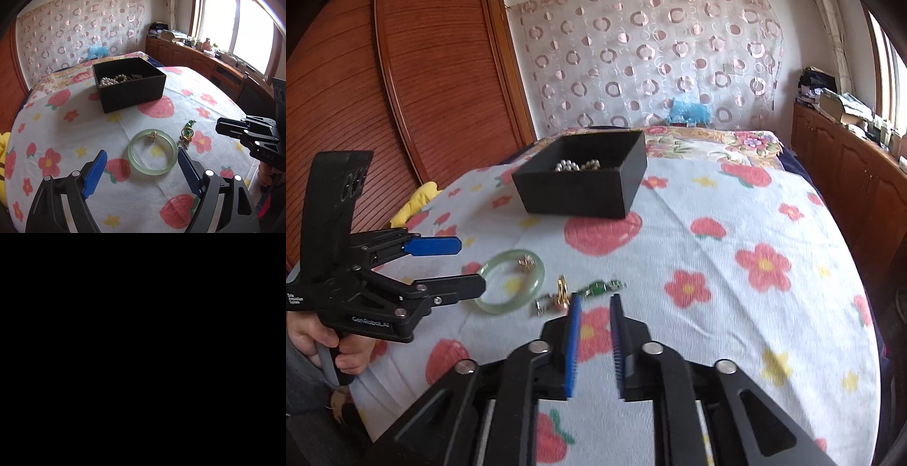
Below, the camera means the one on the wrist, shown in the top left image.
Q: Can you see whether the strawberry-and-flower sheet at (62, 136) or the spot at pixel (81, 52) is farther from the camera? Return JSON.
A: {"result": "spot at pixel (81, 52)"}
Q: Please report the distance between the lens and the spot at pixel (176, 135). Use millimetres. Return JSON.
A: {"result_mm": 175}
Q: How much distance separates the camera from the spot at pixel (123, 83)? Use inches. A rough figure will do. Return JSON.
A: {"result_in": 7}
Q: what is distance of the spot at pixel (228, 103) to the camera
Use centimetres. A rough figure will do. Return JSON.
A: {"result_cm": 26}
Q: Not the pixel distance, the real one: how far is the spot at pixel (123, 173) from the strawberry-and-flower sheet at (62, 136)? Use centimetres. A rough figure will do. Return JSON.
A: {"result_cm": 13}
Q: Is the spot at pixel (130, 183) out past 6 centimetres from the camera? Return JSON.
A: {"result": true}
